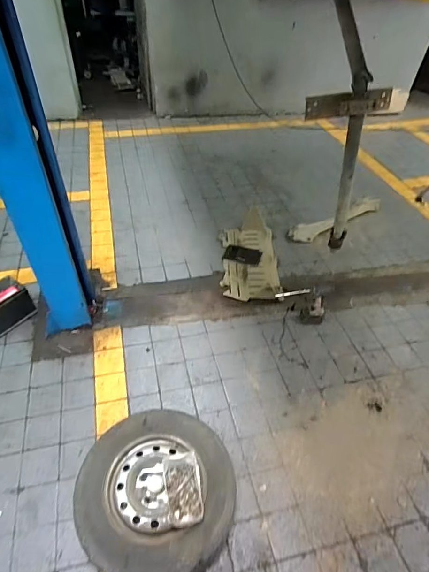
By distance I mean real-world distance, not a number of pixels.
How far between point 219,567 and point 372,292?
5.517 ft

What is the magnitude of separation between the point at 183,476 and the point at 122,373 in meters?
0.696

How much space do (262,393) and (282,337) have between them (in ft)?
1.255

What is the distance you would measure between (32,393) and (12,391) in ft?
0.335

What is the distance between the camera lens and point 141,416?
148.7cm

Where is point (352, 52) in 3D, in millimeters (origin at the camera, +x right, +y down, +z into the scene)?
(602, -1015, 1615)

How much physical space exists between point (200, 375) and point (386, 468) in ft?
3.042

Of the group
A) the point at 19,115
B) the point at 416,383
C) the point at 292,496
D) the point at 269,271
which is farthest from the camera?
the point at 269,271

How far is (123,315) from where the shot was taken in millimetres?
2151

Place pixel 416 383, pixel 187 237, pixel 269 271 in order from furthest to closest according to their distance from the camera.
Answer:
pixel 187 237, pixel 269 271, pixel 416 383

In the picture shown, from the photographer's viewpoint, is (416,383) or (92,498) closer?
(92,498)

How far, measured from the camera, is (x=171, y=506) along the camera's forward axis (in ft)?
4.099

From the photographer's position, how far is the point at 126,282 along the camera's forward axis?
7.639 ft

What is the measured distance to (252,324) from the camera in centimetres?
208.7

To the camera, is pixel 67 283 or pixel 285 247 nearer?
pixel 67 283

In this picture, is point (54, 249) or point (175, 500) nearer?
point (175, 500)

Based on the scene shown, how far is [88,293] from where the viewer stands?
2.134m

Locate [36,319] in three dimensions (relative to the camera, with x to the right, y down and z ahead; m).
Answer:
(-1.042, 0.197, 2.074)

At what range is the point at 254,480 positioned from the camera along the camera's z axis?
1471 millimetres

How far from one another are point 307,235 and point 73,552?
90.43 inches

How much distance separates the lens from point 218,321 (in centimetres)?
209.7

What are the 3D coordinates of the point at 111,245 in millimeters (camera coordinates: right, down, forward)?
(-751, -291, 2605)

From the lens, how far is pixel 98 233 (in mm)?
2699
